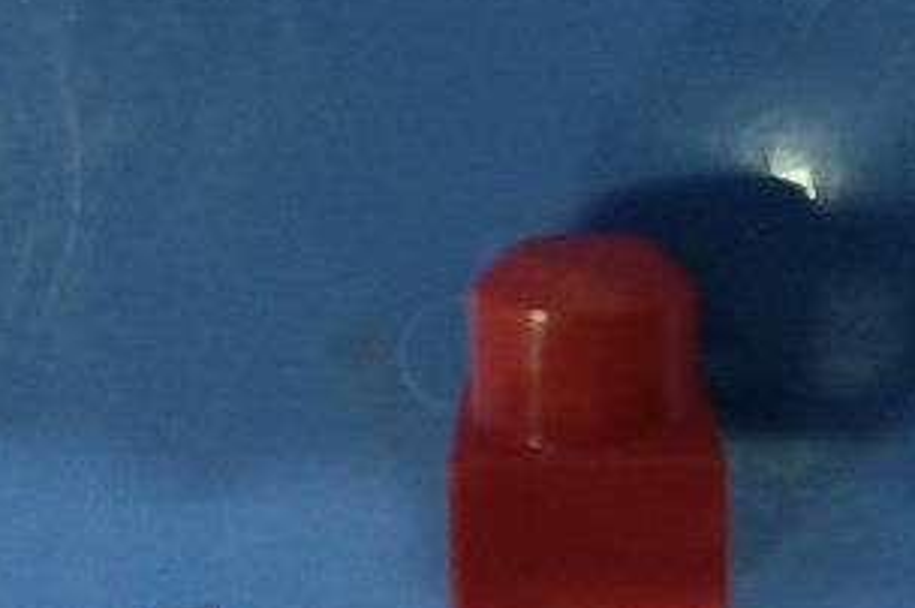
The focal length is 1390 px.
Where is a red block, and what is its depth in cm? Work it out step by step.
Position in the image: (585, 468)
Opposite edges: (449, 499), (723, 499)
Size in pixels = 723 − 449 = 274 px
True size ≈ 3.0 cm
Depth = focal length × true size / size in pixels = 1390 × 3.0 / 274 = 15.2 cm
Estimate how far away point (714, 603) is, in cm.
15.5
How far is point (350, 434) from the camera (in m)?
0.186
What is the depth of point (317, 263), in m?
0.182
